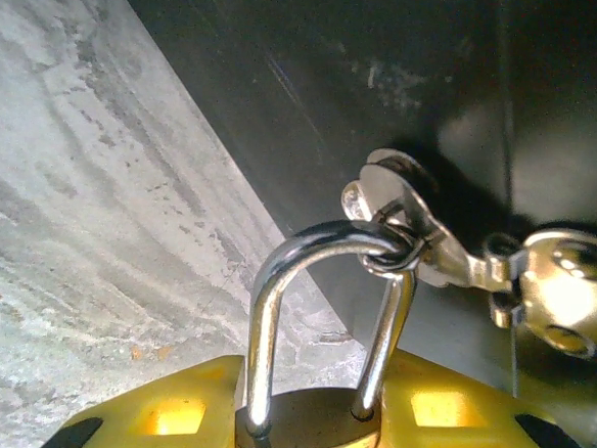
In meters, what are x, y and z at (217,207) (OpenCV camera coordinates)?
(-0.021, -0.004, 0.102)

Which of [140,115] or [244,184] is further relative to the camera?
[244,184]

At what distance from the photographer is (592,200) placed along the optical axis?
0.042 m

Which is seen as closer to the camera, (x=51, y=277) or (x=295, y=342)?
(x=51, y=277)

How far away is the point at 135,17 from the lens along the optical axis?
2.95 inches

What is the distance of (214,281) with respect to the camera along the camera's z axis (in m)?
0.110

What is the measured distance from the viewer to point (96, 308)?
0.297 feet

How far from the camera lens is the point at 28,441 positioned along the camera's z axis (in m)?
0.091

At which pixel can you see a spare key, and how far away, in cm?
(568, 294), 4.9 cm

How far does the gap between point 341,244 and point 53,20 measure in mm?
62

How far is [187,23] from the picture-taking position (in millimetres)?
69

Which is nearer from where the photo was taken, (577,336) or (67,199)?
(577,336)

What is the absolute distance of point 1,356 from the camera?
0.081 metres

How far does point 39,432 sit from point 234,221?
0.220ft

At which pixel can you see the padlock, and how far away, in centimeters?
[308, 427], 7.1 centimeters

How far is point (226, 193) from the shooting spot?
10.3 centimetres

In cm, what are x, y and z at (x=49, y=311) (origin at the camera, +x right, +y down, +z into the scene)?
(-5.3, 1.8, 8.4)

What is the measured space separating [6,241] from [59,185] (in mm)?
14

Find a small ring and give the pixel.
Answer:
[386, 268]
